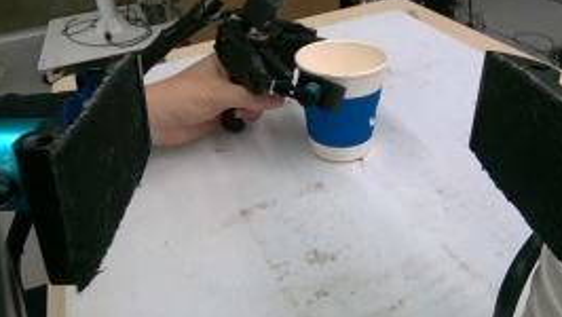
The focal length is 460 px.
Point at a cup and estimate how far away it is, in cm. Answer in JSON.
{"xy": [347, 62], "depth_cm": 41.5}
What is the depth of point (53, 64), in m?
1.890
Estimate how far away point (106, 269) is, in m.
0.338
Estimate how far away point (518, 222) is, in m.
0.341
